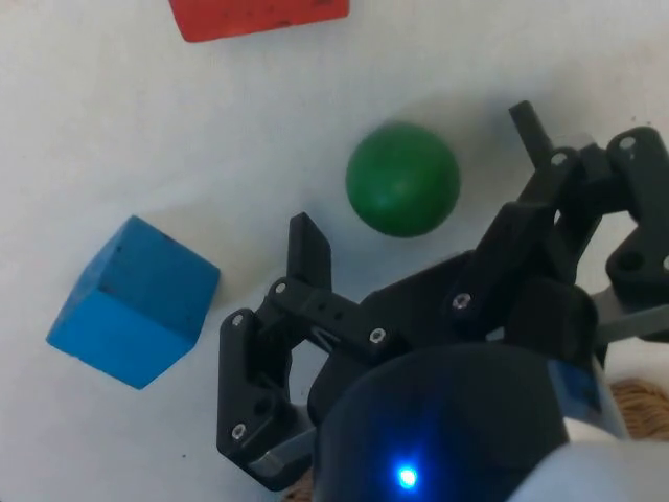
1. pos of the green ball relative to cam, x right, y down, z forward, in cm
(2.3, -3.0, 22.3)
